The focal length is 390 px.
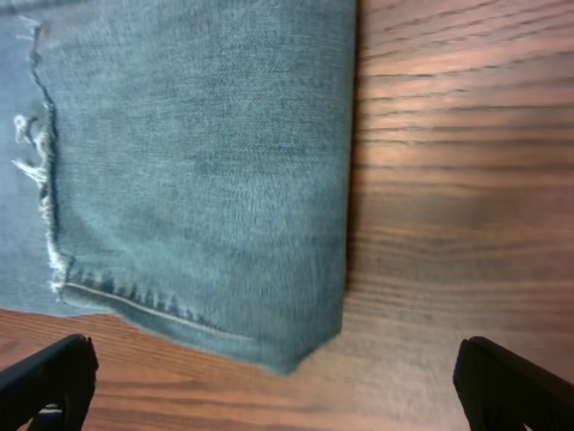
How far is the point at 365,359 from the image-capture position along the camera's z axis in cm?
18.6

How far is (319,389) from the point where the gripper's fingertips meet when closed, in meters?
0.12

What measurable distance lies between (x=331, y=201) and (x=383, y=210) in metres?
0.02

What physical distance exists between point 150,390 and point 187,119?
0.18m

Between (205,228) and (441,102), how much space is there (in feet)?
0.37

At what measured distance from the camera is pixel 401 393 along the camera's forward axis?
0.599 ft

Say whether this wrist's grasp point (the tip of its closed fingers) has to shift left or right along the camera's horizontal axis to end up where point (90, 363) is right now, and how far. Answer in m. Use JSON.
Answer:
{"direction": "left", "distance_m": 0.045}

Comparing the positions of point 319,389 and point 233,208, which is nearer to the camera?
point 233,208

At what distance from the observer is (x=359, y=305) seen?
182 millimetres

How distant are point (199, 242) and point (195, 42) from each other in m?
0.09

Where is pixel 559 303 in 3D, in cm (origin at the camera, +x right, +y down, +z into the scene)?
(10.4, 3.4, 15.0)

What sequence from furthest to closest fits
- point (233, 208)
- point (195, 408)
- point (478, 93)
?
1. point (195, 408)
2. point (233, 208)
3. point (478, 93)

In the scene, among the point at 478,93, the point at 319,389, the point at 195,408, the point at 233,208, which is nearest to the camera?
the point at 478,93

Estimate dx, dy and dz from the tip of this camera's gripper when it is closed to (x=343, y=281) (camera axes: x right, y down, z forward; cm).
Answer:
(2.9, -0.4, 8.3)

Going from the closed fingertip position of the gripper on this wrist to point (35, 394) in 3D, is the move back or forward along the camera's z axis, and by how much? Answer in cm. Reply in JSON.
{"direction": "back", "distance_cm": 2.4}

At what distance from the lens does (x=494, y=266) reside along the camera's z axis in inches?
6.17

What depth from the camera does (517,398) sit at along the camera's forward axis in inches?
2.89

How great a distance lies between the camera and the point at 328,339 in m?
0.18

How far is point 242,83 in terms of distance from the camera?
162 millimetres

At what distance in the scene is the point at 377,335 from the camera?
18.2cm

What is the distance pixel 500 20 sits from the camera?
0.14m

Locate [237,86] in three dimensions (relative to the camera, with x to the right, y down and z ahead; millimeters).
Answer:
(-21, -54, 163)

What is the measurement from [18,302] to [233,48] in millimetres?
254

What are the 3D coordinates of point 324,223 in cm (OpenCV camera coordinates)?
(1.6, 0.3, 16.4)

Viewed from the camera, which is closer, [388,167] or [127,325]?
[388,167]

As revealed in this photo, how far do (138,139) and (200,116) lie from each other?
40mm

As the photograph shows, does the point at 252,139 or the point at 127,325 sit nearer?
the point at 252,139
